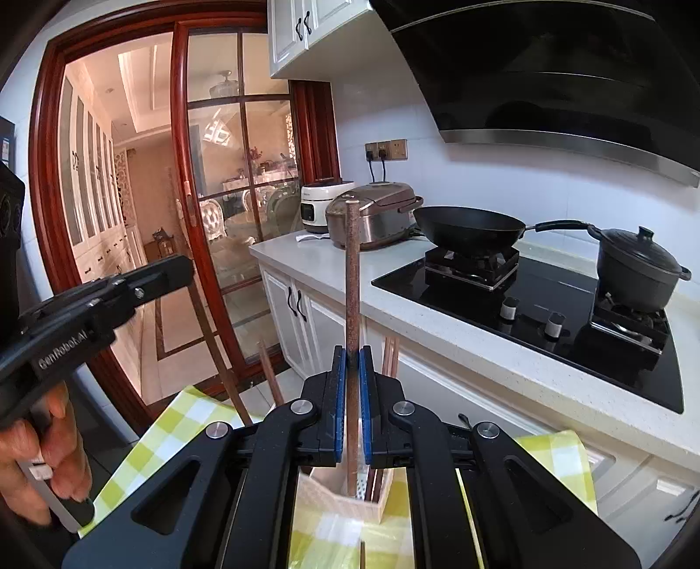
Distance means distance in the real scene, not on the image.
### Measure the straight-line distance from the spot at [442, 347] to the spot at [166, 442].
The spot at [166, 442] lies at a distance from the spot at [442, 347] of about 56.8 centimetres.

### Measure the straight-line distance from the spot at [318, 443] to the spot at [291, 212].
The spot at [291, 212] lies at a distance from the spot at [318, 443] of about 156.7 centimetres.

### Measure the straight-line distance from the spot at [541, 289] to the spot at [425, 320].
The spot at [425, 320] lies at a distance from the spot at [541, 289] of about 33.3 centimetres.

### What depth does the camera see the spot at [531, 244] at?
The z-distance from the camera to the spot at [531, 244] is 77.0 centimetres.

